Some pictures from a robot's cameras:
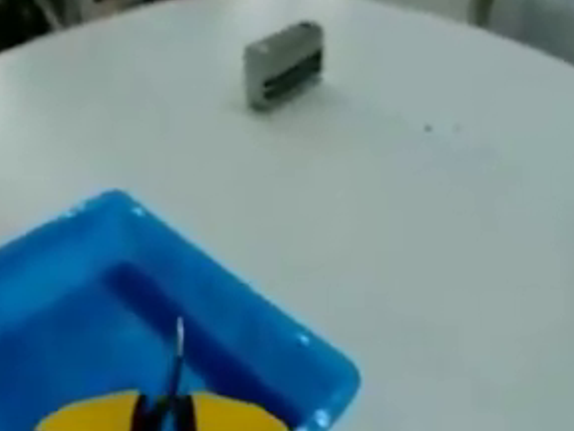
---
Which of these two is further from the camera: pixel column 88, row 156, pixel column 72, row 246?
It's pixel column 88, row 156.

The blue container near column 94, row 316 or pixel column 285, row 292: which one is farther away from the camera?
My answer is pixel column 285, row 292.

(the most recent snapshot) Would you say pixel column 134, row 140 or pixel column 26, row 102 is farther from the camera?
Farther: pixel column 26, row 102

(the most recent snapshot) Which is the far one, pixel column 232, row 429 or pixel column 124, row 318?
I'd go with pixel column 124, row 318.

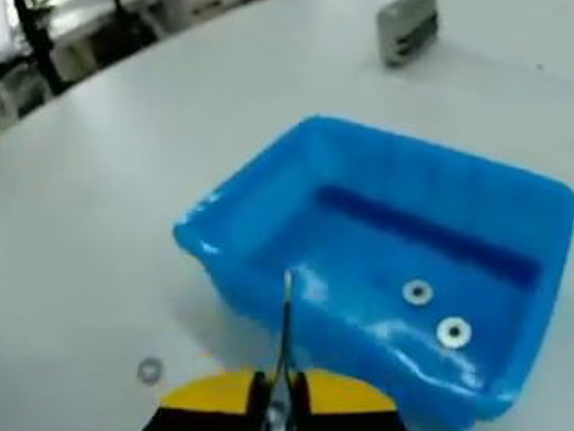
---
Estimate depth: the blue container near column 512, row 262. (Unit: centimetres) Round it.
Roughly 19 cm.

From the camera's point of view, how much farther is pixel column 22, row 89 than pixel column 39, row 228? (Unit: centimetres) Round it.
My estimate is 133 cm.

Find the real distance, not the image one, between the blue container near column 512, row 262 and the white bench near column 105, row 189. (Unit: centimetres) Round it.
Looks like 33 cm.

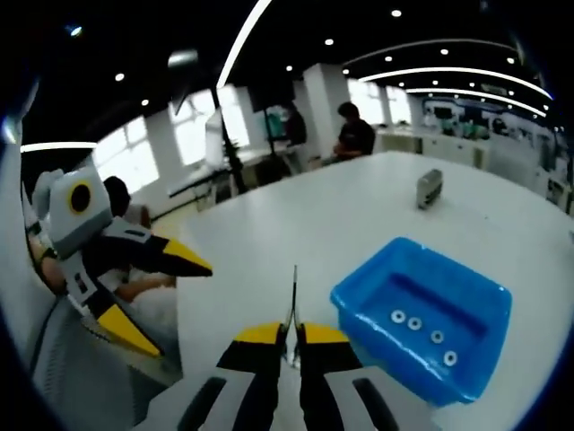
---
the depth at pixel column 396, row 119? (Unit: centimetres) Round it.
Looks like 455 cm.

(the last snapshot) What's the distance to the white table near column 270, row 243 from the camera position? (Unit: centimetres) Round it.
Maybe 36 cm.

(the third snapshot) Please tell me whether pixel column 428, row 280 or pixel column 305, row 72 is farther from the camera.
Pixel column 305, row 72, it's more distant.

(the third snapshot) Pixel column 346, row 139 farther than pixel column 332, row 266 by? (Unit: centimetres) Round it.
Close to 152 cm.

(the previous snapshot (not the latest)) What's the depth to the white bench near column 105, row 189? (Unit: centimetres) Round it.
I'd estimate 33 cm.

